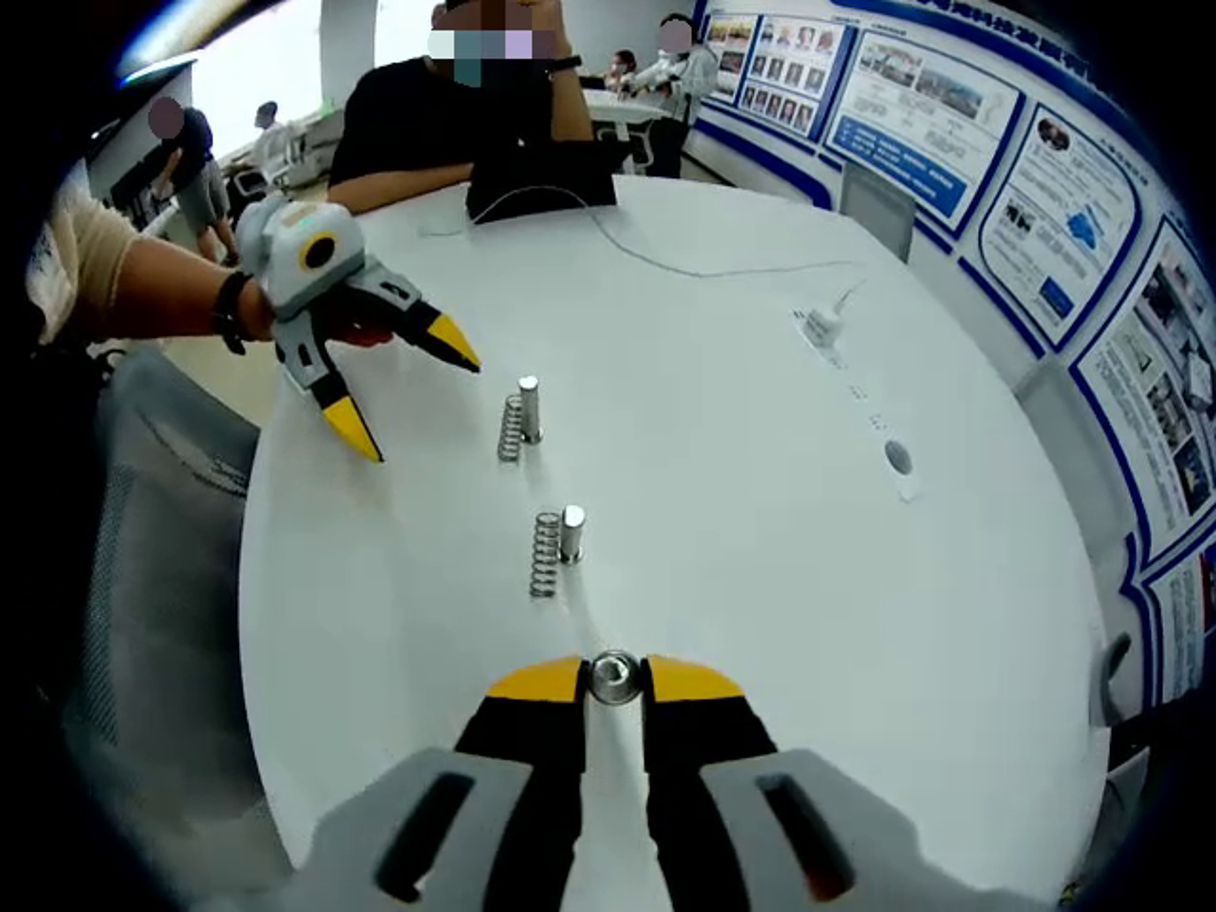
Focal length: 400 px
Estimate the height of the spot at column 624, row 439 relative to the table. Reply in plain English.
It's 0.0 inches up.

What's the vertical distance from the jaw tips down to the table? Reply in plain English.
The tips are 4.1 inches up.

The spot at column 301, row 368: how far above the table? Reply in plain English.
It's 3.3 inches up.

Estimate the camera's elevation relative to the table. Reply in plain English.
The camera is at 9.5 inches.

